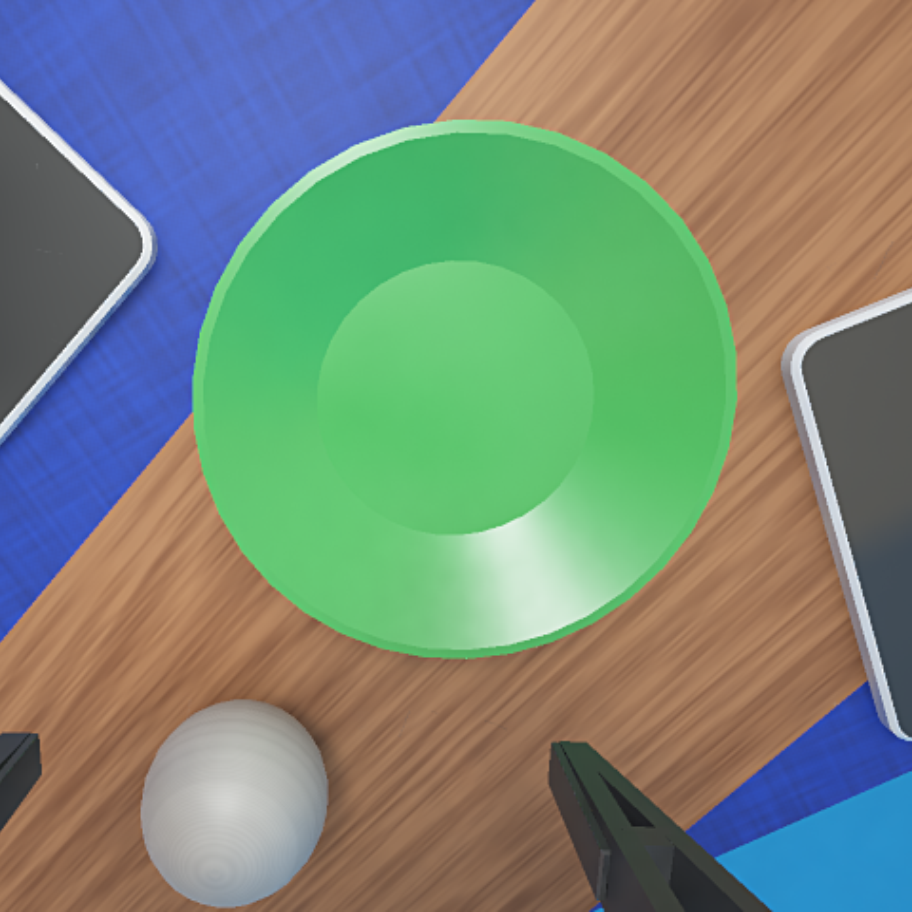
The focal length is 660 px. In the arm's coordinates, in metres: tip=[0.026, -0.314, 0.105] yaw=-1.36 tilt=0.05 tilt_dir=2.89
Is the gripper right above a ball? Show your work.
Ball: pixel (234, 802)
Where the gripper would land: (330, 563)
Offset right in the picture ≈ -0.024 m
Offset up in the picture ≈ -0.055 m
Picture right, in the arm's axes = (cos(yaw), sin(yaw)) = (cos(-1.36), sin(-1.36)) = (0.209, -0.978)
Picture up, in the arm's axes = (-sin(yaw), cos(yaw)) = (0.978, 0.209)
Move = offset right × picture right + offset up × picture up = -0.024 × (0.209, -0.978) + (-0.055) × (0.978, 0.209) = (-0.059, 0.012) m
New position = tip + move = (0.026, -0.314) + (-0.059, 0.012) = (-0.033, -0.302) m
Distance to move = √((-0.059)² + 0.012²) = 0.060 m
Lined up (within 0.02 m)? 0.060 ≥ 0.02, so no
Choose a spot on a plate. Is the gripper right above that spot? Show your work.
Plate: pixel (464, 388)
Where the gripper would land: (330, 563)
Offset right in the picture ≈ 0.039 m
Offset up in the picture ≈ 0.053 m
Picture right, in the arm's axes = (cos(yaw), sin(yaw)) = (cos(-1.36), sin(-1.36)) = (0.209, -0.978)
Picture up, in the arm's axes = (-sin(yaw), cos(yaw)) = (0.978, 0.209)
Move = offset right × picture right + offset up × picture up = 0.039 × (0.209, -0.978) + 0.053 × (0.978, 0.209) = (0.060, -0.027) m
New position = tip + move = (0.026, -0.314) + (0.060, -0.027) = (0.086, -0.341) m
Distance to move = √(0.060² + (-0.027)²) = 0.066 m
Lined up (within 0.02 m)? 0.066 ≥ 0.02, so no
